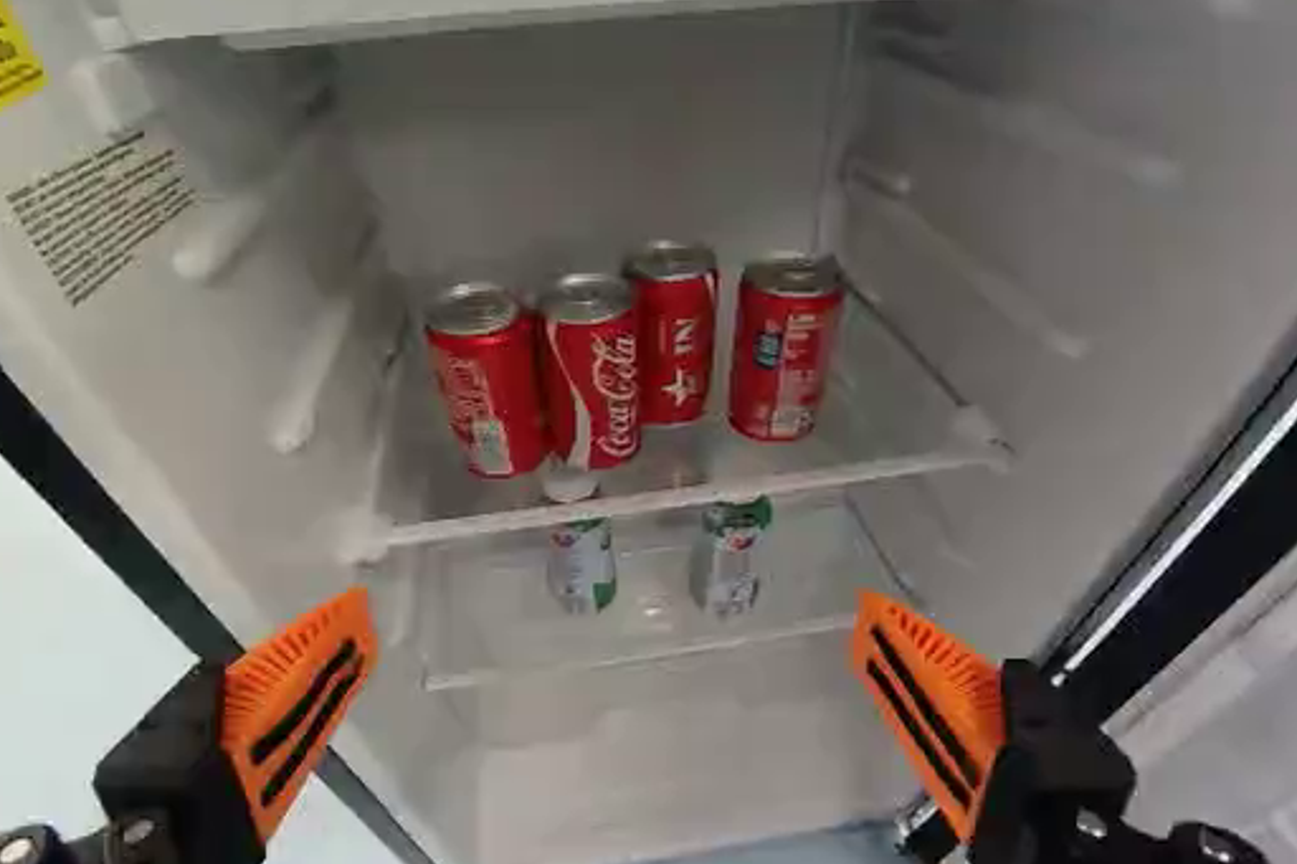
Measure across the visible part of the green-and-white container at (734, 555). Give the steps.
Actual size: about 5.1 cm
Edge pixels: (692, 549), (759, 560)
Apparent size = sqrt((759 - 692)^2 + (560 - 549)^2) = 68 px
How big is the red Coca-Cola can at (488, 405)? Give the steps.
Actual size: about 11.2 cm
Edge pixels: (477, 281), (495, 476)
Apparent size = sqrt((495 - 477)^2 + (476 - 281)^2) = 196 px
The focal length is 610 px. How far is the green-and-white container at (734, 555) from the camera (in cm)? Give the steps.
Depth = focal length * actual size / apparent size = 610 * 5.1 / 68 = 45.8 cm
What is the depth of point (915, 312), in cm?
43.9
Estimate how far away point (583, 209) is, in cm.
49.3
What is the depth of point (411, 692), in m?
0.426
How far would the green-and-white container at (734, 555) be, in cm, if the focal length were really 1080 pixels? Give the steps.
Depth = focal length * actual size / apparent size = 1080 * 5.1 / 68 = 81.0 cm
